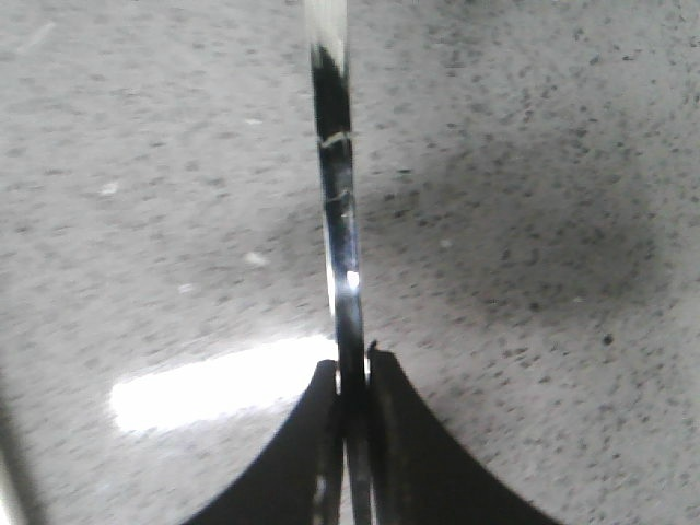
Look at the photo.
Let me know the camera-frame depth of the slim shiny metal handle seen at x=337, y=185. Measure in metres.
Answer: approximately 0.088 metres
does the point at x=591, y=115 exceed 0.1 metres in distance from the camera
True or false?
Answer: true
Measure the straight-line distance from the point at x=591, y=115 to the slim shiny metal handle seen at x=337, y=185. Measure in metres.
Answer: approximately 0.131 metres
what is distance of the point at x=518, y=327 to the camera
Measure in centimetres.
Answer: approximately 19.0 centimetres
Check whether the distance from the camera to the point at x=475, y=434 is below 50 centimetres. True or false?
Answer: true
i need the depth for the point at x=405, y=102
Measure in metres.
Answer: approximately 0.186 metres
